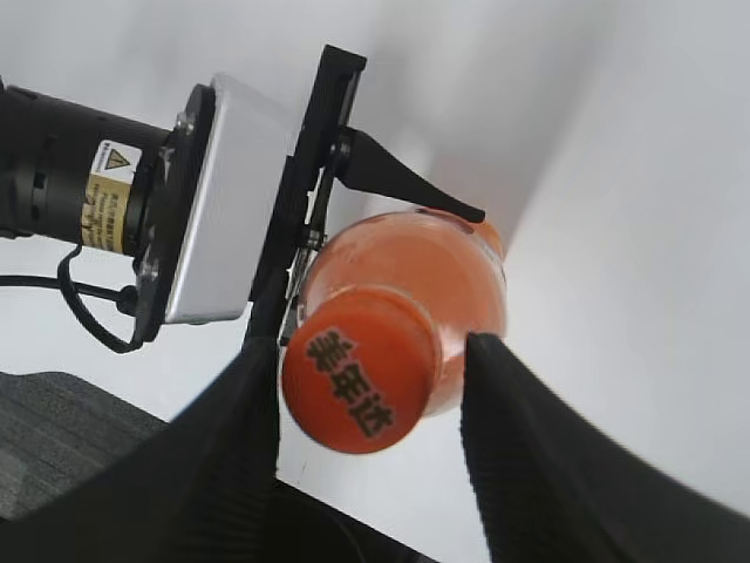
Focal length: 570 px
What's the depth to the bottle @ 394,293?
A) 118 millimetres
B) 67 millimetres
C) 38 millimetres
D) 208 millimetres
A
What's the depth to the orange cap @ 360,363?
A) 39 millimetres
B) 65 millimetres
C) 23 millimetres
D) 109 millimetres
D
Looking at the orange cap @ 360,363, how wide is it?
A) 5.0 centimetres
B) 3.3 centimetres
B
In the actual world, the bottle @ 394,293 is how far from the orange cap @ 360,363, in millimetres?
17 millimetres
